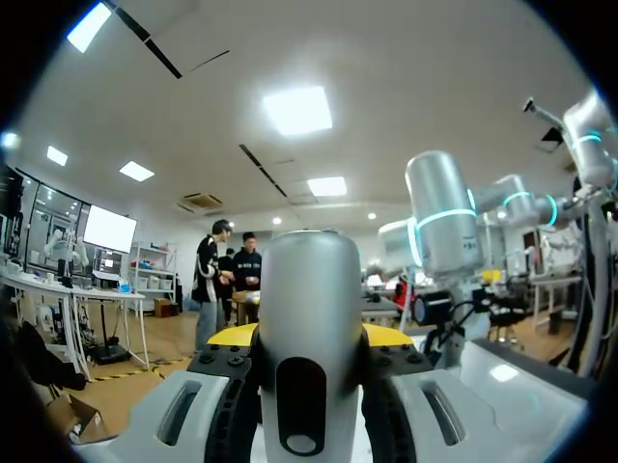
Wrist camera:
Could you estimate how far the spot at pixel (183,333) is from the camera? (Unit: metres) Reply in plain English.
The distance from the camera to the spot at pixel (183,333) is 2.56 metres.
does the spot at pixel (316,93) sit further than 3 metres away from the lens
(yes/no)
No.
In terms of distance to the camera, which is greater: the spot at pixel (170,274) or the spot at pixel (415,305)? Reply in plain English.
Measured from the camera, the farther of the spot at pixel (170,274) and the spot at pixel (415,305) is the spot at pixel (170,274).
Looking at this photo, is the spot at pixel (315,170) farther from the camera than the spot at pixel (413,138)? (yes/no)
Yes.
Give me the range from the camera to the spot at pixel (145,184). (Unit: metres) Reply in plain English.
Along the camera's viewing axis, the spot at pixel (145,184) is 2.91 metres out.
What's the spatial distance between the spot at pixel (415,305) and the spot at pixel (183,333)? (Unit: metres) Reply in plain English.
Between the spot at pixel (415,305) and the spot at pixel (183,333), the distance is 3.53 metres.
